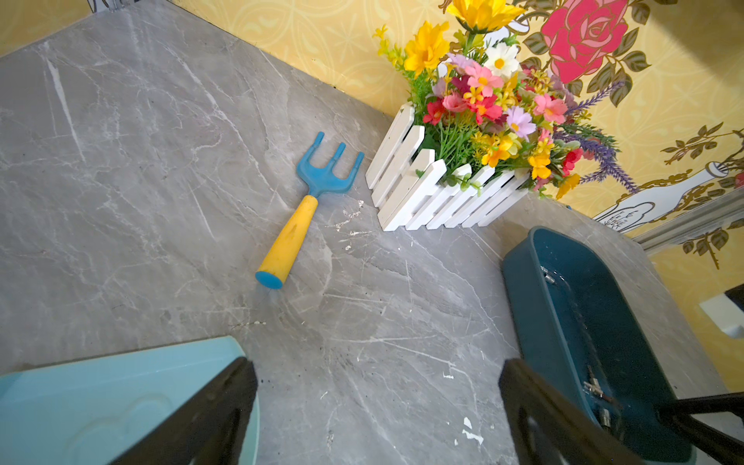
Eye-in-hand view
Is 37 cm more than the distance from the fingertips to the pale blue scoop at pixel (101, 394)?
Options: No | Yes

Yes

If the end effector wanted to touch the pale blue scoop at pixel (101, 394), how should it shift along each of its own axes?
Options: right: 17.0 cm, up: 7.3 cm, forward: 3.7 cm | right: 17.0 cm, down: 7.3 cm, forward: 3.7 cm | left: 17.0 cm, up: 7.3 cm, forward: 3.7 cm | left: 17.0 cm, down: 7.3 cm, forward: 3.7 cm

left: 17.0 cm, down: 7.3 cm, forward: 3.7 cm

